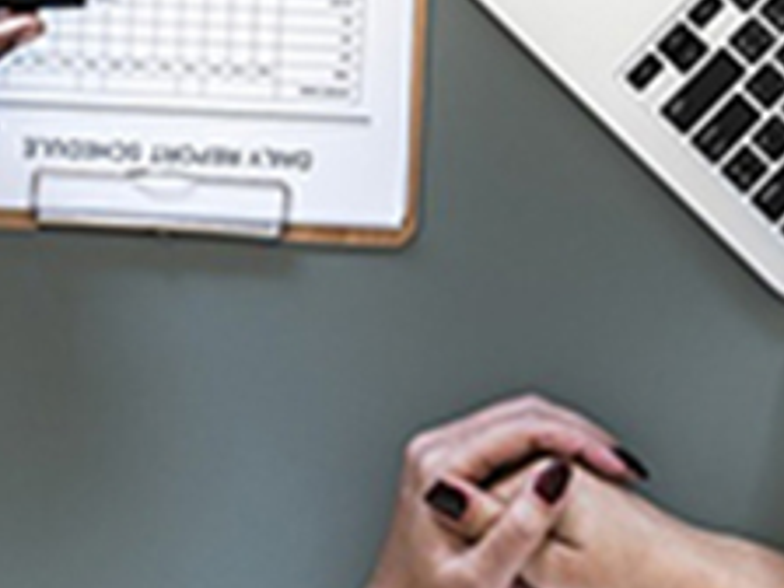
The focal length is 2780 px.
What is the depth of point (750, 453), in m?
1.216
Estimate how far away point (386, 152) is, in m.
1.214
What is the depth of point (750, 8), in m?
1.182
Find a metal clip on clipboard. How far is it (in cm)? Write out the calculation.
Position in the image: (162, 204)
Opposite edges: (29, 194), (288, 211)
Span in the image = sqrt((288 - 29)**2 + (211 - 194)**2) = 260 px
True span ~ 11.4 cm
Distance from the camera = focal length * true span / span in the image = 2780 * 11.4 / 260 = 121.9 cm
